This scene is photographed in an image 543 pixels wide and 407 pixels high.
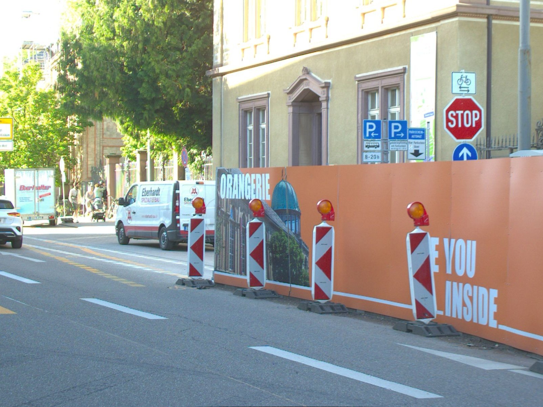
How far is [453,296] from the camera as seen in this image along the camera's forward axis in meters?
13.5

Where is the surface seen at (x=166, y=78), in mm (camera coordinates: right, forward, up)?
(-3815, 42359, 4516)

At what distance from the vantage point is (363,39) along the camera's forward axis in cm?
3166

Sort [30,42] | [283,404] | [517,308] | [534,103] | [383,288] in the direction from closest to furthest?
1. [283,404]
2. [517,308]
3. [383,288]
4. [534,103]
5. [30,42]

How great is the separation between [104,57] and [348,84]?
12.2m

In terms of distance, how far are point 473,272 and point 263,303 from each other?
5.19 metres

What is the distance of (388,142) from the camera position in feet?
81.1

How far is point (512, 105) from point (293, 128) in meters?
10.2

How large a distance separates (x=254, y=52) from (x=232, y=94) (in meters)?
2.26

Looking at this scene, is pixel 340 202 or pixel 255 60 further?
pixel 255 60

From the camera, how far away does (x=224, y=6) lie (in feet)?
137

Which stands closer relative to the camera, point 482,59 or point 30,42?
point 482,59

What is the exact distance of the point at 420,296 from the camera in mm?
13169

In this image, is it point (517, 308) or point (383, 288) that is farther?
point (383, 288)

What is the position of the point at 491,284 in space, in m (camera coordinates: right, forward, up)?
(2.41, 12.72, -0.88)

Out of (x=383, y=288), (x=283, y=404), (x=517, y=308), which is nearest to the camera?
(x=283, y=404)

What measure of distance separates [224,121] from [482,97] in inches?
634

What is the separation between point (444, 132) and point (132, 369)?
19.0 m

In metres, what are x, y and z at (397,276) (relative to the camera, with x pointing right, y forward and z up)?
(1.62, 14.92, -0.94)

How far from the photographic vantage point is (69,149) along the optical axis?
198 feet

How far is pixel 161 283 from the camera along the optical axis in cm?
2004

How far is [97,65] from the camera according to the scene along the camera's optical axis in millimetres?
41154

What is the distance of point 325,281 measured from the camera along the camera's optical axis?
52.2 feet
